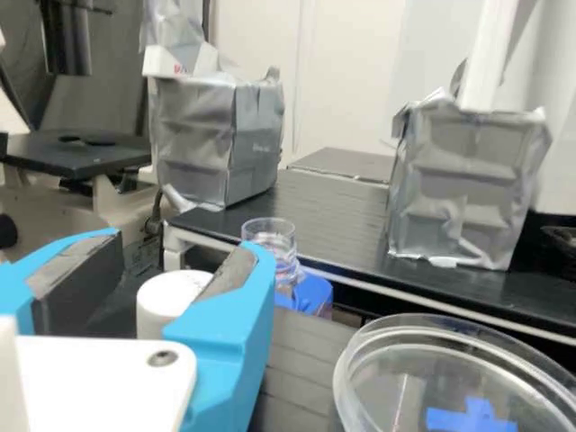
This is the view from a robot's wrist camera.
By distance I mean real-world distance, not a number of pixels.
**Point (508, 322) from point (194, 60), distance?**
Roughly 0.336 m

**What distance separates point (562, 310) from the camera?**
Roughly 0.244 m

**Based on this photo, what's the distance between point (373, 328) and point (463, 26)?**
Roughly 0.339 m

**How far is point (22, 43) to point (439, 323)?**
Roughly 1.148 m

**Given point (508, 322) and point (194, 60), return the one farther from the camera.**
Point (194, 60)

**If I'm looking through this camera, how far away is point (373, 328)?**
Roughly 0.179 m

